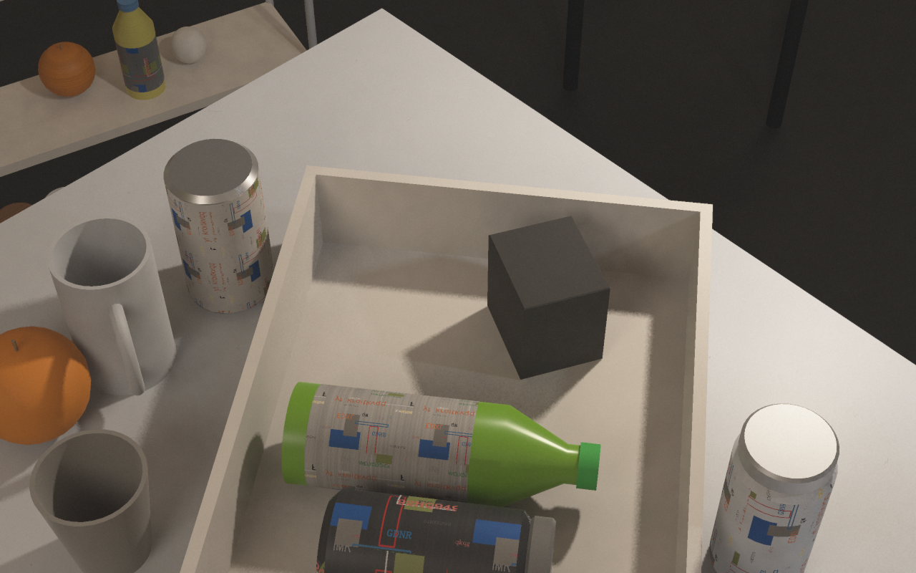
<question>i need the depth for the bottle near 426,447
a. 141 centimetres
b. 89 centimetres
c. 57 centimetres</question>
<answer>b. 89 centimetres</answer>
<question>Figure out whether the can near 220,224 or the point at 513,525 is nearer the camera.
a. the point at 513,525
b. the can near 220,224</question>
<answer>a. the point at 513,525</answer>
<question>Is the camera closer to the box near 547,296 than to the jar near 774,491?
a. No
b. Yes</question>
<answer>a. No</answer>
